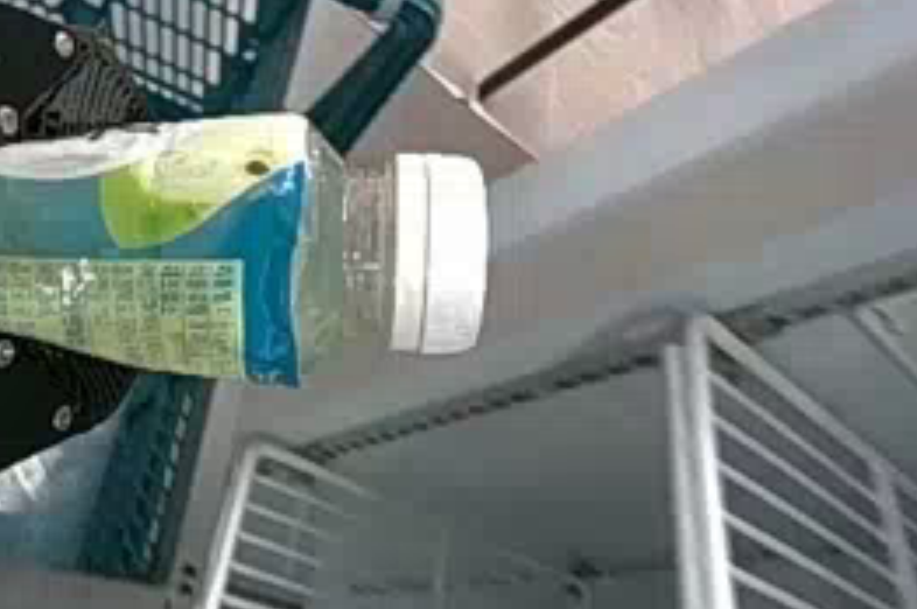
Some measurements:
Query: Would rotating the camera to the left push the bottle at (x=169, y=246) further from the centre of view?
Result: no
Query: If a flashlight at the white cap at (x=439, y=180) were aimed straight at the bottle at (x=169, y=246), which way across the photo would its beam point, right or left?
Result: left
